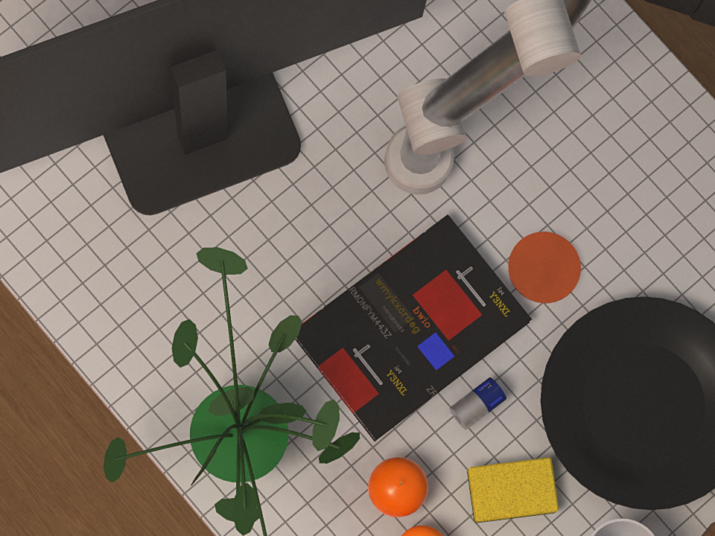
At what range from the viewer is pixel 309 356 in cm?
249.7

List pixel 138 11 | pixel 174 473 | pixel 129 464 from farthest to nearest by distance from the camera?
pixel 129 464 > pixel 174 473 > pixel 138 11

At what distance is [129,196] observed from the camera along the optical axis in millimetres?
2518

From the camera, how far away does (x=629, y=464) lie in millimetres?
2486

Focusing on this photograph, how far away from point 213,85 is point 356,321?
35.7 centimetres

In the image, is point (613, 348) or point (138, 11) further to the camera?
point (613, 348)

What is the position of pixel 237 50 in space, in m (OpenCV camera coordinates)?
(-0.132, -0.240, 2.319)

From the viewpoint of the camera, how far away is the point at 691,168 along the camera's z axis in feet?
8.448

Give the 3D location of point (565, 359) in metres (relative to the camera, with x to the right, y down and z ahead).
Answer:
(0.248, 0.109, 2.496)

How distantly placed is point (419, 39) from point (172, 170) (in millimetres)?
348

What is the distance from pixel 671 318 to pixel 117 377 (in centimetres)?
66.4

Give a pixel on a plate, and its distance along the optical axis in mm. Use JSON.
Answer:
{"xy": [635, 403], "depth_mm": 2503}

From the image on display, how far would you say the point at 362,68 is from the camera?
2.580 metres

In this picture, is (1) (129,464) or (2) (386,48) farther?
(1) (129,464)

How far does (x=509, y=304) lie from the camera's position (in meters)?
2.505

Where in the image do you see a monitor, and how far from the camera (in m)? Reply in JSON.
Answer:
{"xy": [183, 77], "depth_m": 2.273}

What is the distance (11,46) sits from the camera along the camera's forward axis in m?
2.561

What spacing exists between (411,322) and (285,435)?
0.225m

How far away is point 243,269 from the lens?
84.18 inches
